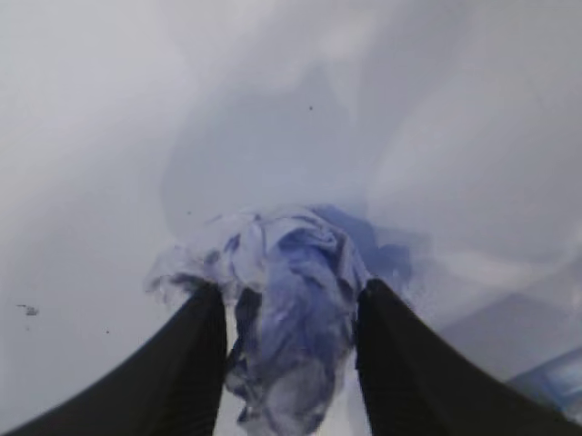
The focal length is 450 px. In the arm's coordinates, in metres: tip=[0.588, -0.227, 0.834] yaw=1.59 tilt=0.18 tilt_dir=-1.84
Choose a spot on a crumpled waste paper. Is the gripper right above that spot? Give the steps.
Crumpled waste paper: at (300, 263)
Going straight down, the gripper lands at: (289, 294)
Error right in the image ≈ 0.004 m
Error up in the image ≈ 0.017 m
Image right, in the arm's axes = (cos(yaw), sin(yaw)) = (cos(1.59), sin(1.59)) = (-0.019, 1.000)
Image up, in the arm's axes = (-sin(yaw), cos(yaw)) = (-1.000, -0.019)
Move = error right * image right + error up * image up = 0.004 * (-0.019, 1.000) + 0.017 * (-1.000, -0.019) = (-0.017, 0.004) m
Goal = tip + move = (0.588, -0.227) + (-0.017, 0.004) = (0.571, -0.223) m
Distance to move = sqrt((-0.017)^2 + 0.004^2) = 0.017 m
Lined up (within 0.02 m)? 0.017 < 0.02, so yes
